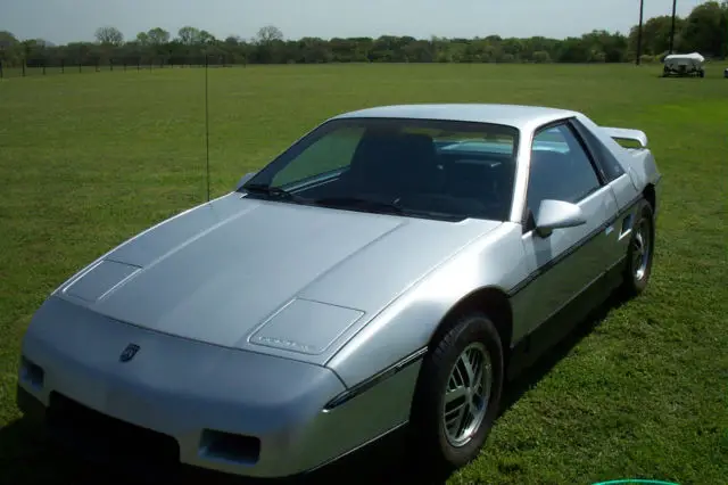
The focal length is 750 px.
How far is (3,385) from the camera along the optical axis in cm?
376

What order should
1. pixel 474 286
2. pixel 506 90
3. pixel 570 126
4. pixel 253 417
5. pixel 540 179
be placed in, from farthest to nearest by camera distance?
1. pixel 506 90
2. pixel 570 126
3. pixel 540 179
4. pixel 474 286
5. pixel 253 417

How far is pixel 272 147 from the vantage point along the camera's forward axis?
555 inches

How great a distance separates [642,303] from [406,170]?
2.28 metres

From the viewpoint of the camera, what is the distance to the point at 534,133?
3.90 meters

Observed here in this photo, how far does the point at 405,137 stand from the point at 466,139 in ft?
1.08

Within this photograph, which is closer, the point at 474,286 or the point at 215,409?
the point at 215,409

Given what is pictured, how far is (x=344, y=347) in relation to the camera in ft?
7.92

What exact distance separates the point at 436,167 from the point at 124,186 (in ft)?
23.3

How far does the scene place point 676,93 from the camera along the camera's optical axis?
31.2 meters

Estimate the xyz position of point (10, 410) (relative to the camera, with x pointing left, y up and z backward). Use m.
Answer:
(1.67, -0.79, -3.52)

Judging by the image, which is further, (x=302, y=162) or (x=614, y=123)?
(x=614, y=123)

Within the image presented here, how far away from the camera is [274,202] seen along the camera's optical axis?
3812 millimetres

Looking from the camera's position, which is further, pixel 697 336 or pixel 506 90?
pixel 506 90

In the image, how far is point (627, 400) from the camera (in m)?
3.69

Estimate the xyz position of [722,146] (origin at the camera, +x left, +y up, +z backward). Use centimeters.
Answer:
(-686, 184, -1425)

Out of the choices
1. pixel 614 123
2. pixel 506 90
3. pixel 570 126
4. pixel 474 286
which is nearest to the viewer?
pixel 474 286

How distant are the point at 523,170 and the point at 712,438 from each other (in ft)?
4.83

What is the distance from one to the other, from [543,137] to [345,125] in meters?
1.11

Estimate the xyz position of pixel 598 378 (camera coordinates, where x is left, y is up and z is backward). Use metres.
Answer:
(-1.24, -0.72, -3.92)

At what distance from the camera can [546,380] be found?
3.89 m

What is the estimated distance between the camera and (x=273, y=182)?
4047 mm

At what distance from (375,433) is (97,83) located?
145ft
